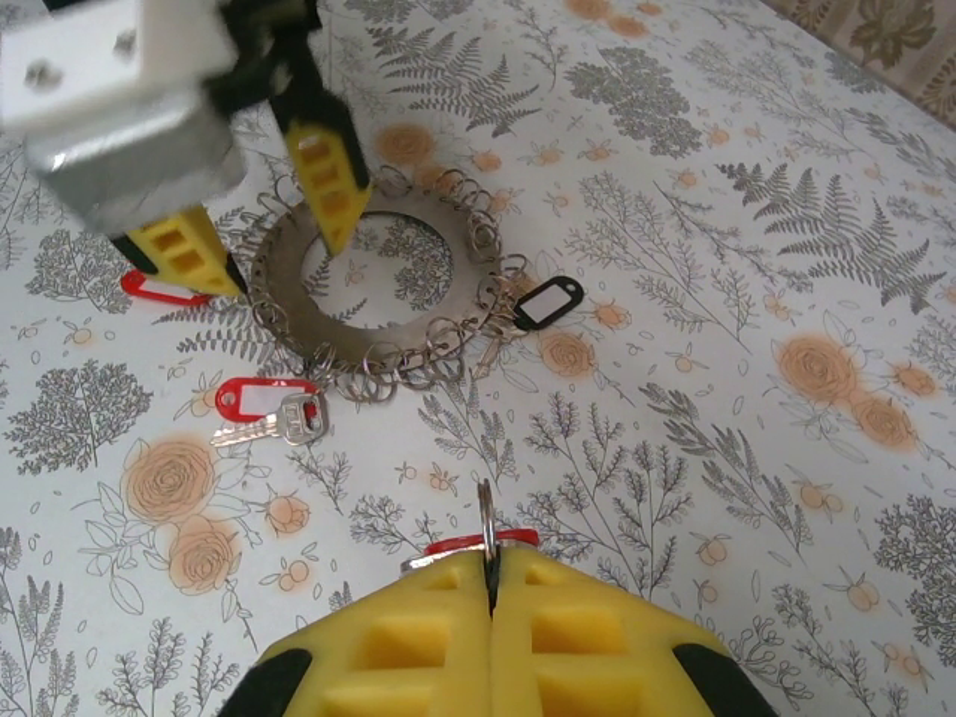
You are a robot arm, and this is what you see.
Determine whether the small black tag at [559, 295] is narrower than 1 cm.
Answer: no
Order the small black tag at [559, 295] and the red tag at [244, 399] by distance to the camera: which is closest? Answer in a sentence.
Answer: The red tag is closer.
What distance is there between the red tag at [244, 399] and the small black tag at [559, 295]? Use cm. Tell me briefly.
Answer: Best guess: 17.7 cm.
